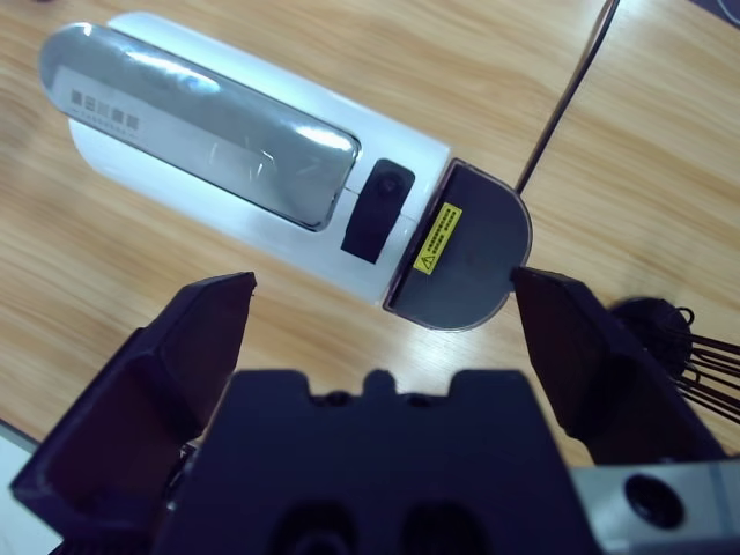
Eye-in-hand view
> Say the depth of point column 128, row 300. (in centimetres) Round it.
41 cm
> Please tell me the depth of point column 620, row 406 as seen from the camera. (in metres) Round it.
0.07 m
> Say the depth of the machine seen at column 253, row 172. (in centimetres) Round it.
17 cm
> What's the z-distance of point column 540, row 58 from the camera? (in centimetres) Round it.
36 cm
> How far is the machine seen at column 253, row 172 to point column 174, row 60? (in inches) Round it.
3 in
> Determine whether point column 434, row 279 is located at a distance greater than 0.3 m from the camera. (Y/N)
N
